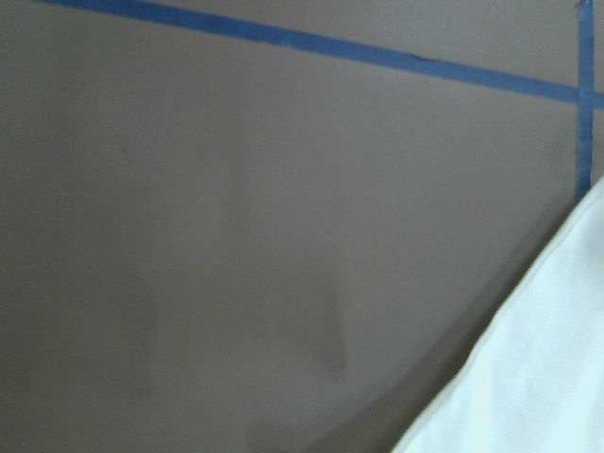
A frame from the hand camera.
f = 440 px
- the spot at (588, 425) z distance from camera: 211 millimeters
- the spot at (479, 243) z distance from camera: 218 millimeters
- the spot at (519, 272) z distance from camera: 219 millimeters
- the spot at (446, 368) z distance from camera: 208 millimeters
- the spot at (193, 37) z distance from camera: 205 millimeters
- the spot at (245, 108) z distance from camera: 205 millimeters
